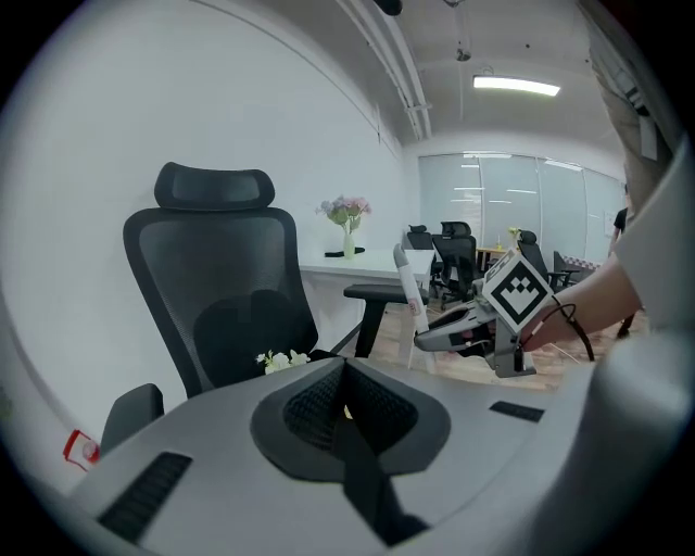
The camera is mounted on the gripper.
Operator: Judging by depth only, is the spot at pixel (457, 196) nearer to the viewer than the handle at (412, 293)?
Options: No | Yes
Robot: No
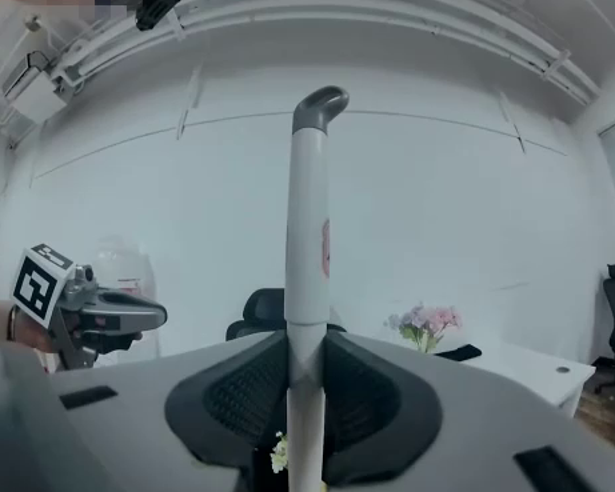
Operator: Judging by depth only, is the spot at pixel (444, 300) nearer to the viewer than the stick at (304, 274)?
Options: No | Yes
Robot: No
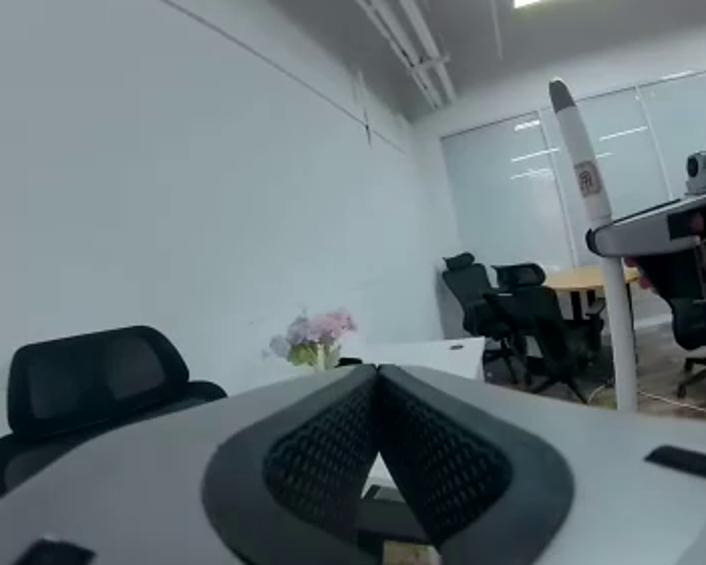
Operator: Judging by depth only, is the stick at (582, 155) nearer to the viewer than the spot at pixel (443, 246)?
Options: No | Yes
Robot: Yes
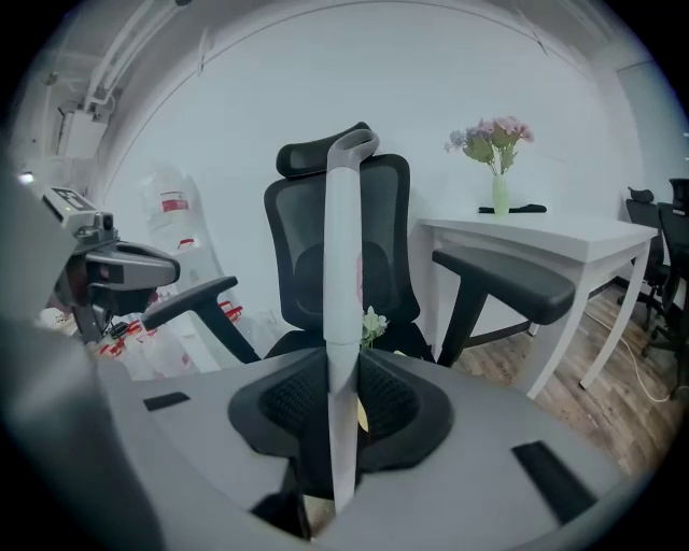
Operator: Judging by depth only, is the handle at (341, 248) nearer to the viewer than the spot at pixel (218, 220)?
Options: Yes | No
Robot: Yes
